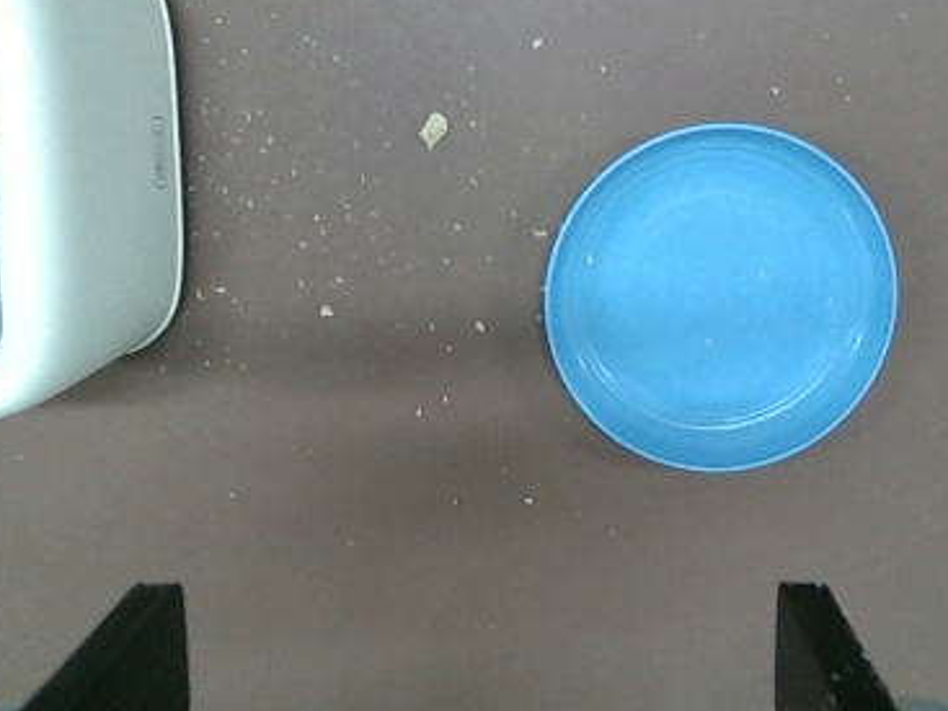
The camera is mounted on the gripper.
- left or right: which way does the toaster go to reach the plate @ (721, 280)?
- Right
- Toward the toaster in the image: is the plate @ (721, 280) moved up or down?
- Up
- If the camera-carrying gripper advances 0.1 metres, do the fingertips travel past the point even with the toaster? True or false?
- False
